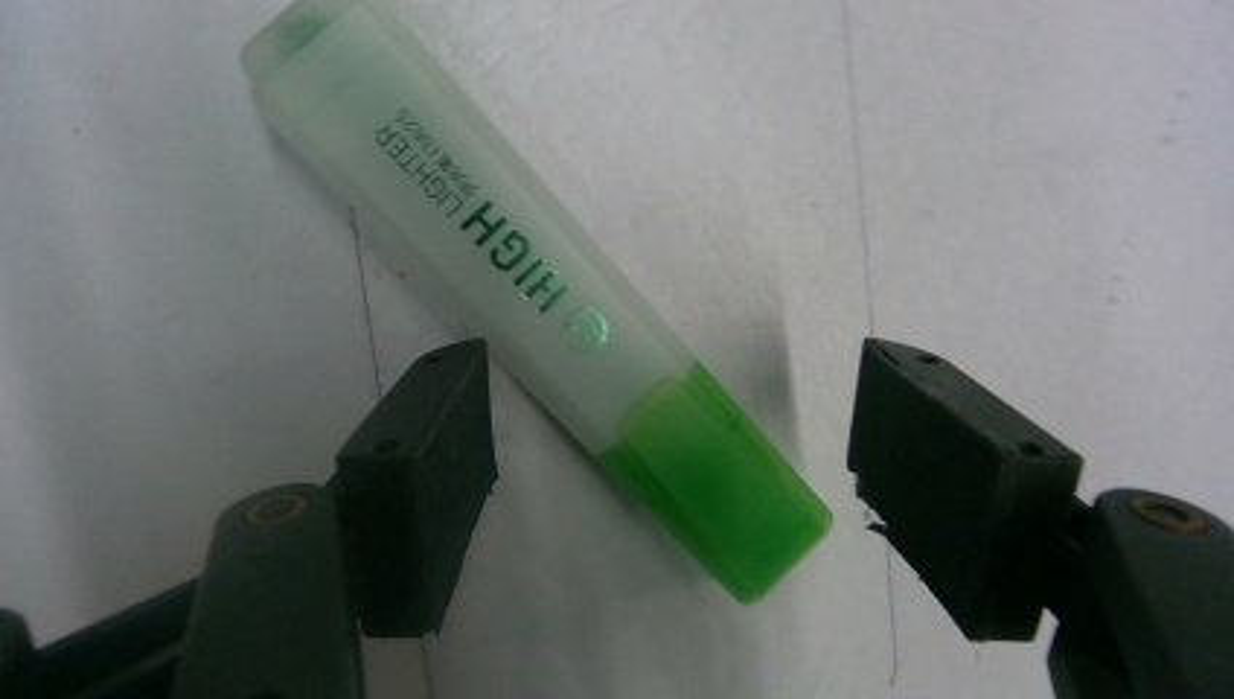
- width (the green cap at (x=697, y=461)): 0.022 metres.
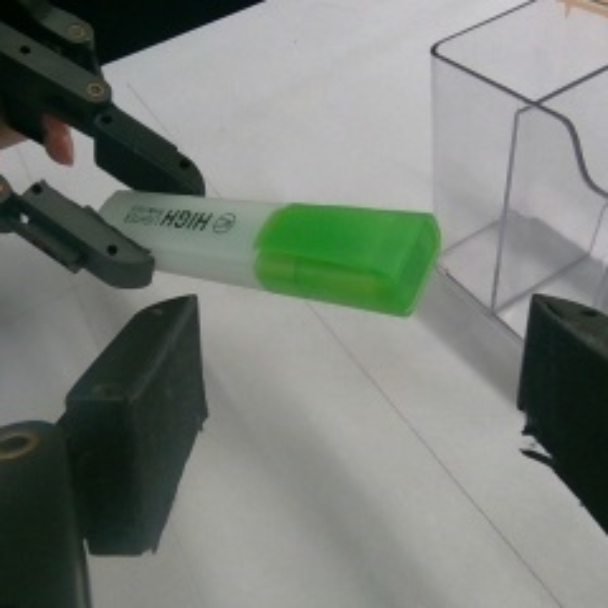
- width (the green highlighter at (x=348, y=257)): 0.023 metres.
